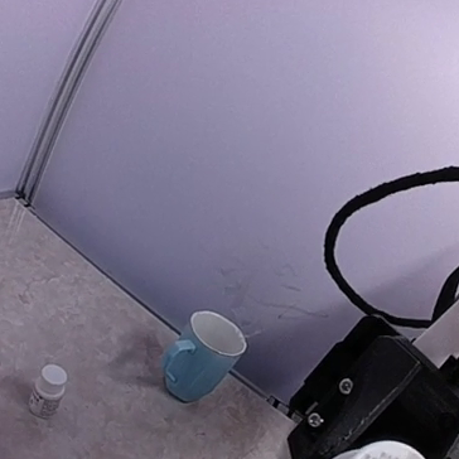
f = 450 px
the pale blue mug long side	128mm.
larger camera distance the small white pill bottle or the pale blue mug	The pale blue mug.
